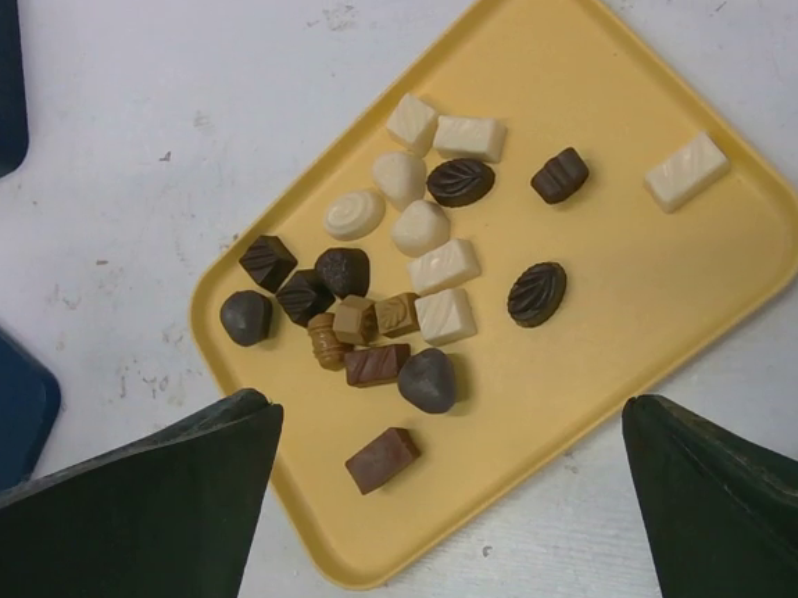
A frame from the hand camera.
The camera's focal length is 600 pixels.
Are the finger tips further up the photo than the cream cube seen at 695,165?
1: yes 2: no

2

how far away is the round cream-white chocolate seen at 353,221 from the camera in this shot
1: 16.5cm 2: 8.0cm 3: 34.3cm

3

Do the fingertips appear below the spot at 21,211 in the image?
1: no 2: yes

2

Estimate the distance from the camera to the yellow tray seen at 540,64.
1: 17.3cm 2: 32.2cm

2

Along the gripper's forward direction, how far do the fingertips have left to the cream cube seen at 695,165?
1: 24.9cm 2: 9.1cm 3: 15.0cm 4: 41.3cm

3

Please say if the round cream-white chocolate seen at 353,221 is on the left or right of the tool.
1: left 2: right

1

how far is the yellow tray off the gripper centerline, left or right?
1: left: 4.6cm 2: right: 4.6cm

2

